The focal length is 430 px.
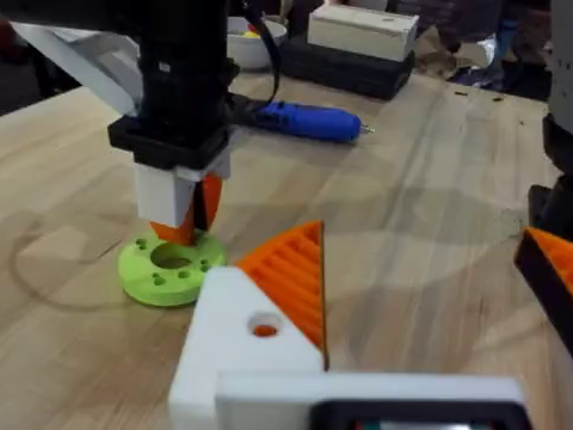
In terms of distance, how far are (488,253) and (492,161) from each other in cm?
22.3

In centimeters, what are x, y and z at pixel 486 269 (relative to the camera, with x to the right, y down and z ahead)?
(20.1, 5.4, 42.2)

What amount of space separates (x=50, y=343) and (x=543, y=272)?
0.33m

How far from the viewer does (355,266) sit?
415 mm

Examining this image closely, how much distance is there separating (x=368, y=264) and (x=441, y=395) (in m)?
0.33

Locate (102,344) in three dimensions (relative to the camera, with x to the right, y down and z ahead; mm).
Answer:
(-136, 96, 333)

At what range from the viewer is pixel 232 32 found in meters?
0.87

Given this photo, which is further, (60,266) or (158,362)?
(60,266)

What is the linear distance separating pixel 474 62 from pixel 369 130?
643 millimetres

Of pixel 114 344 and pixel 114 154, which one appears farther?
pixel 114 154

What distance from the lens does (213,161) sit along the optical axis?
316 mm

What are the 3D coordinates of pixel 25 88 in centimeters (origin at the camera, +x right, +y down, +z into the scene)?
(-165.0, -80.0, 290.4)

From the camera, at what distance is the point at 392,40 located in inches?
30.19

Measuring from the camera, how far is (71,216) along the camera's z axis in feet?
1.49

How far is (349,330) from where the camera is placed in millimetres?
353

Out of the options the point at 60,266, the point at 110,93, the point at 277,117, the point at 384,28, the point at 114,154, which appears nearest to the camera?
the point at 110,93

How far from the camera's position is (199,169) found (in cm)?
29.8

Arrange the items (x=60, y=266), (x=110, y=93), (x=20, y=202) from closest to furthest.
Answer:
(x=110, y=93) < (x=60, y=266) < (x=20, y=202)

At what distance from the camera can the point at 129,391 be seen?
11.92 inches

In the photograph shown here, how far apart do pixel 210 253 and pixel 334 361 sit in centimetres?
14.3

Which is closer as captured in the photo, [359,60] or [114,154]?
[114,154]

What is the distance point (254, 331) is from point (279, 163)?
44.4cm

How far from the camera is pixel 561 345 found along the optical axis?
0.35m
